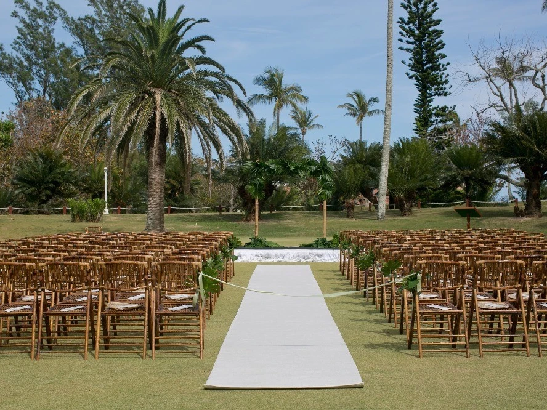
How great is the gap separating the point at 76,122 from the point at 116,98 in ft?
6.57

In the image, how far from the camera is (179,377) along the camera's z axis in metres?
6.36

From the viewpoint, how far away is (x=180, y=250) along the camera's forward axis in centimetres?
1038

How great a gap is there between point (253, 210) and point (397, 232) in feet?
66.5

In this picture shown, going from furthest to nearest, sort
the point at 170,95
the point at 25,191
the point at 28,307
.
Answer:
1. the point at 25,191
2. the point at 170,95
3. the point at 28,307

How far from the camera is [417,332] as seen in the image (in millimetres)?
7142

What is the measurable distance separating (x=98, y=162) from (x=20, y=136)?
27.2 ft

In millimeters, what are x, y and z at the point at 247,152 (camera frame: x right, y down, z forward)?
(-995, -2027, 25783)

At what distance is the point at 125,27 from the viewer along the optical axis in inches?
2411

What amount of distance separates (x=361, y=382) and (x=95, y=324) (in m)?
3.67

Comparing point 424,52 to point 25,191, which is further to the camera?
point 424,52

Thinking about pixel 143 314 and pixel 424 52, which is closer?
pixel 143 314

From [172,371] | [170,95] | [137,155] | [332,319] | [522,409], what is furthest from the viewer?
[137,155]

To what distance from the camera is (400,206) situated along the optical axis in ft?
126

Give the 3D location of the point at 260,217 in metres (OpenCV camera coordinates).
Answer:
(-0.74, 0.74, 38.73)

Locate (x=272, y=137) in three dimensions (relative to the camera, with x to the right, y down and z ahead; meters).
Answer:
(-0.05, -3.84, 37.72)

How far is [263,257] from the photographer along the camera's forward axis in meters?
20.5

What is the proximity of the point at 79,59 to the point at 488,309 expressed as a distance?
2172cm

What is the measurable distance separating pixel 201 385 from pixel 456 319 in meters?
3.25

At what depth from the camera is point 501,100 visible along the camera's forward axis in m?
50.4

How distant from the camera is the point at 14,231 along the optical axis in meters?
28.0

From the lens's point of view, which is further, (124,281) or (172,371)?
(124,281)

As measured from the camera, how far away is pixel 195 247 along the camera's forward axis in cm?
1149
